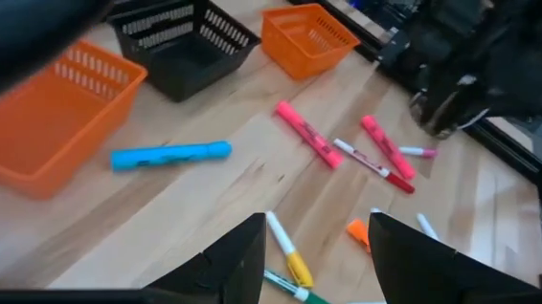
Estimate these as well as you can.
[request] which way does the light blue marker at <170, 156> need to move to get to the yellow cap at <299, 271>? left or right?
[reply] right
[request] In the photo, which way is away from the yellow cap at <299, 271> for the gripper, vertically speaking?
[reply] up
